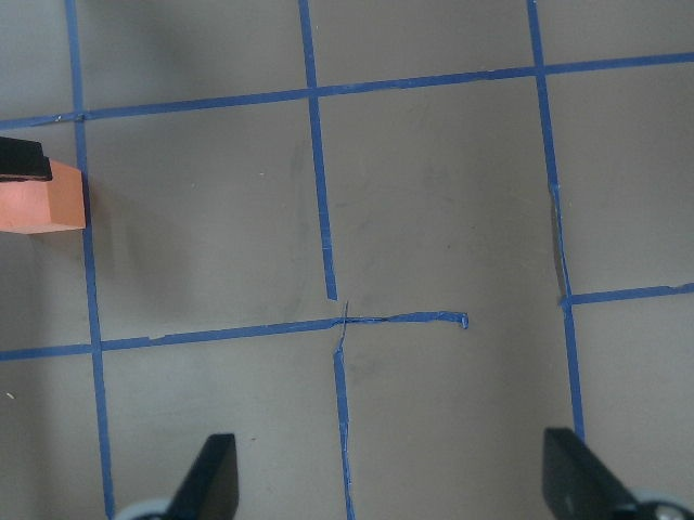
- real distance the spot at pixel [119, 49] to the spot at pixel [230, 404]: 383 mm
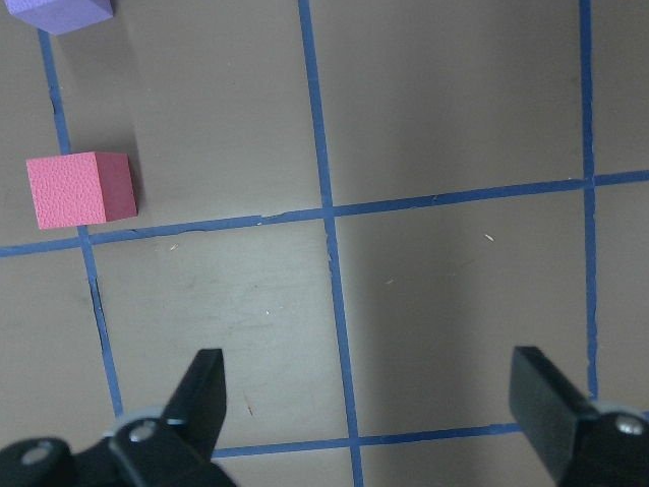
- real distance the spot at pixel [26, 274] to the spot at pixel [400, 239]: 369 mm
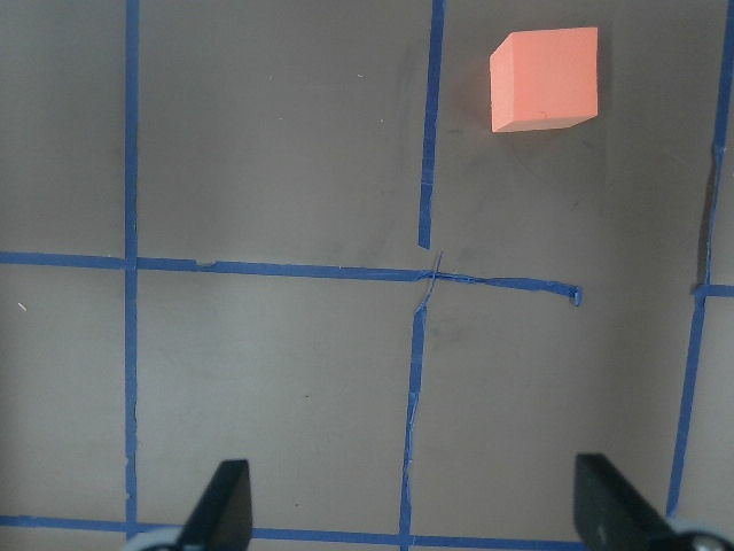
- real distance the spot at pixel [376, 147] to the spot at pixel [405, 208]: 55 mm
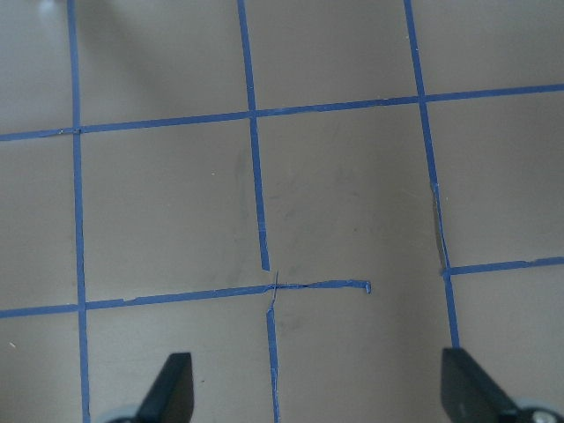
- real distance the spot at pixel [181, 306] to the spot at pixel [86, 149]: 248 mm
